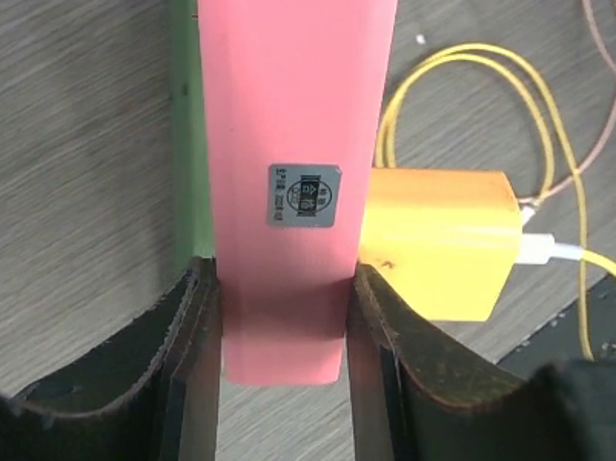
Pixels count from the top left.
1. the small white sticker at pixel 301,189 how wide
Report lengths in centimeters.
1.3
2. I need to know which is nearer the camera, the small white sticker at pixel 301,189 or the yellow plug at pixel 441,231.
small white sticker
